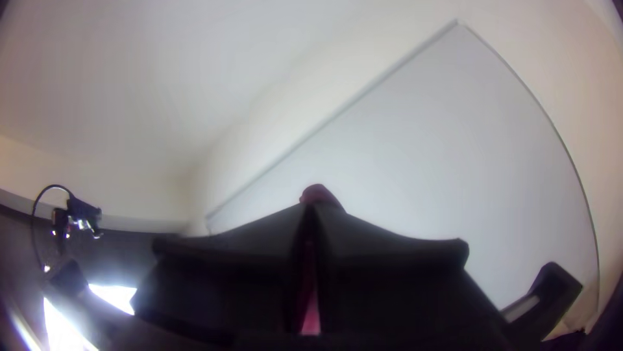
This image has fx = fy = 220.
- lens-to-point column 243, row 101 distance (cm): 112.4
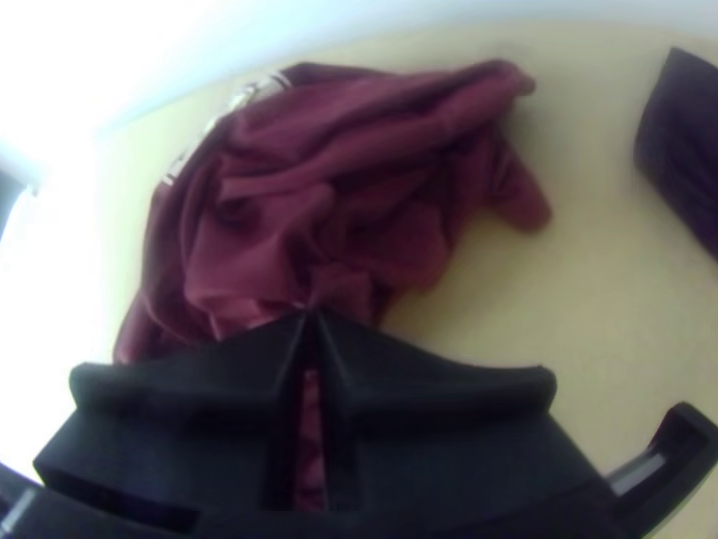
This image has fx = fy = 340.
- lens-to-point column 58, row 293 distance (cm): 32.4
